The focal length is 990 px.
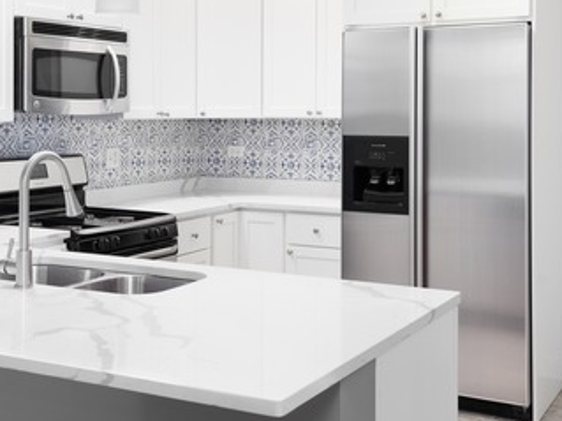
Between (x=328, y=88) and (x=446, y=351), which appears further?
(x=328, y=88)

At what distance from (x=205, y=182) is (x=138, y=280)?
9.72ft

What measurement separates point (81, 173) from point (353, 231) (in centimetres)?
134

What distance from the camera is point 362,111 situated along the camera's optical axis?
4.66 m

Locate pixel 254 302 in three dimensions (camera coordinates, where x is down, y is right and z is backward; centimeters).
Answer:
(23, -7, -246)

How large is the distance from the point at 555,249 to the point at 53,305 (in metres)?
3.07

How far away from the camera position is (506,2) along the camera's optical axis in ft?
14.5

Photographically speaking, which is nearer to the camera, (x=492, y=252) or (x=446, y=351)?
(x=446, y=351)

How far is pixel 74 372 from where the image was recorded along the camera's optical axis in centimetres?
182

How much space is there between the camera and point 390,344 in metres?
2.07

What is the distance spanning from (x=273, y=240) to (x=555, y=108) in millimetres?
1548

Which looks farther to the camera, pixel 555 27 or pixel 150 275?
pixel 555 27

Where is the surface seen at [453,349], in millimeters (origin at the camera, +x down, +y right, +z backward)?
(358, 443, -2540)

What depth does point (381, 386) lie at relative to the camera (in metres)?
2.14

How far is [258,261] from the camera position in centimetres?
522

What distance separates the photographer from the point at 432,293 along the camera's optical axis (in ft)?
8.47

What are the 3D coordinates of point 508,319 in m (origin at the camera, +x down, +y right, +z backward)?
(0.49, 1.01, -4.41)

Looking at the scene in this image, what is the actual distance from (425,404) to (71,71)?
253cm

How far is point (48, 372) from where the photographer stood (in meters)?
1.86

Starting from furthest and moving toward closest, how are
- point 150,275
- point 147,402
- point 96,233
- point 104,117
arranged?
point 104,117
point 96,233
point 150,275
point 147,402

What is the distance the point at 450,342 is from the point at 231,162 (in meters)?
3.50

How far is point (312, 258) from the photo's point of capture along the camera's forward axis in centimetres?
505

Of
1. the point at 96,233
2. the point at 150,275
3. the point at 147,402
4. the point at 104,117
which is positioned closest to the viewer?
the point at 147,402
